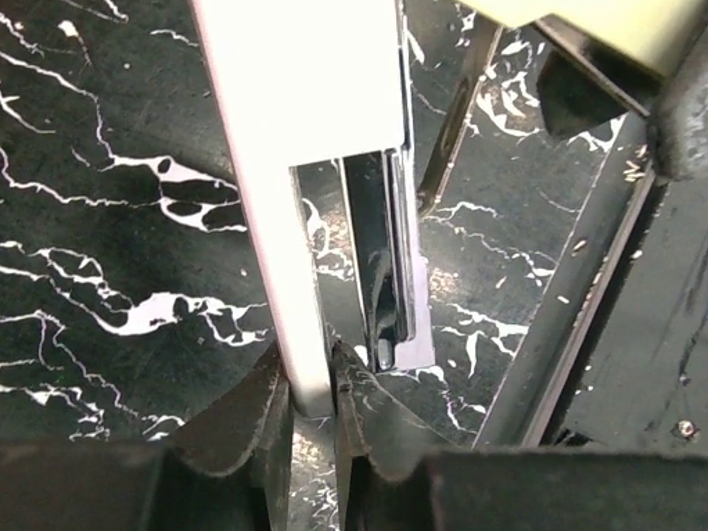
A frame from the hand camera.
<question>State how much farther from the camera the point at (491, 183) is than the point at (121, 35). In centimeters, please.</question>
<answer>5.9 cm</answer>
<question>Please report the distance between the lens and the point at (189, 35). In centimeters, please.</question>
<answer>23.2 cm</answer>
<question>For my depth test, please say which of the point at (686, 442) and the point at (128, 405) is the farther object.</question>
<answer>the point at (686, 442)</answer>
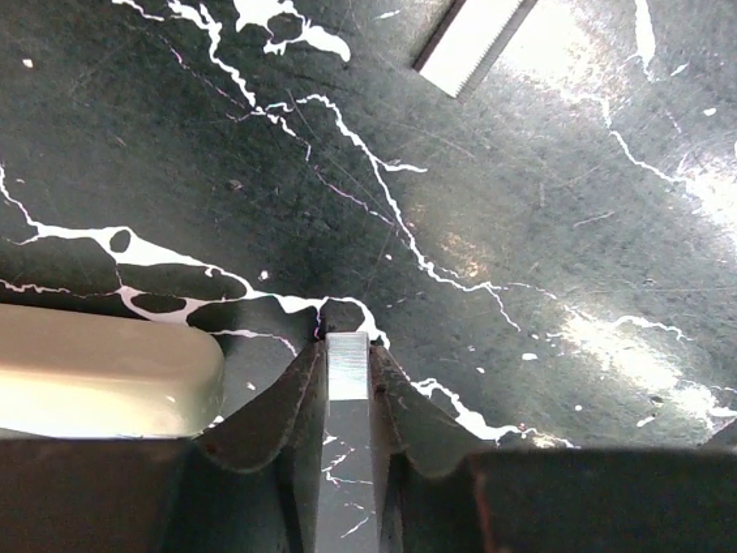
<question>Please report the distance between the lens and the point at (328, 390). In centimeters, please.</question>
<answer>15.6 cm</answer>
